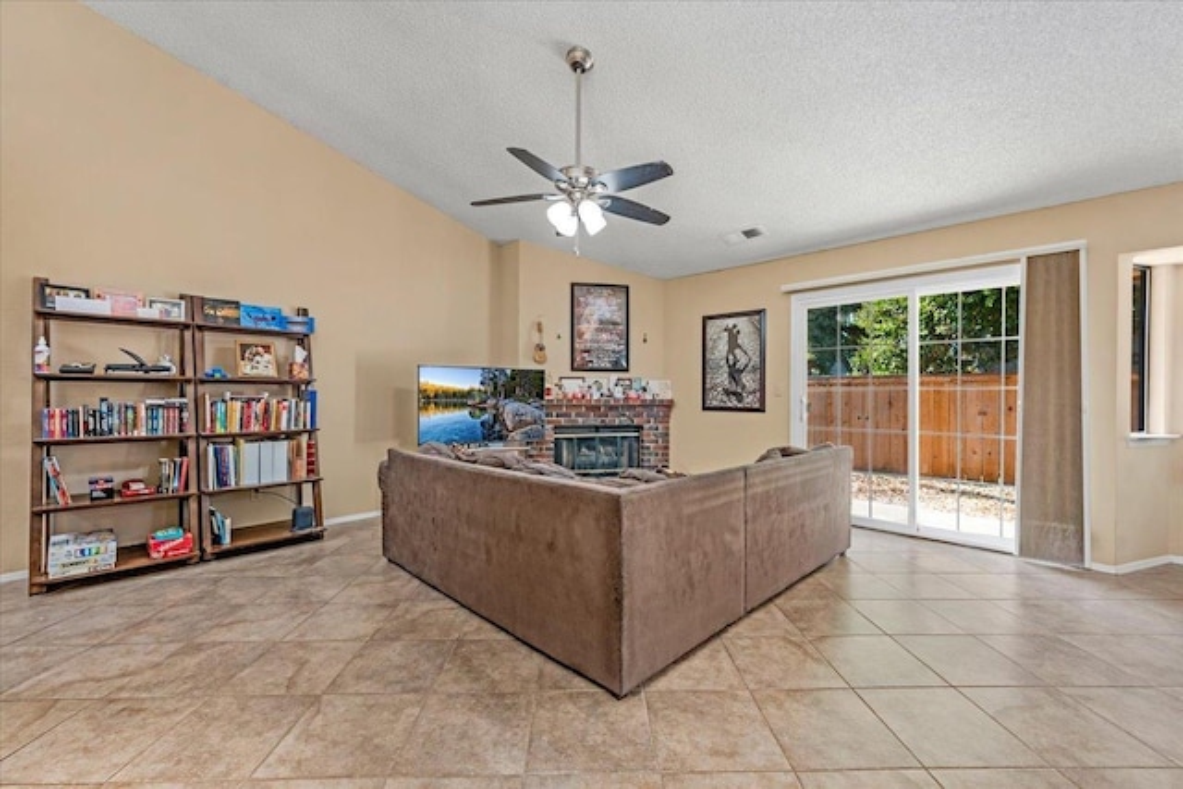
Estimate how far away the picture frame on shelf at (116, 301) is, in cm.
327.0
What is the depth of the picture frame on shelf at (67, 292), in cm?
306.6
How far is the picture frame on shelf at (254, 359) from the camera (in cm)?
395.5
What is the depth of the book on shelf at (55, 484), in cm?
307.2
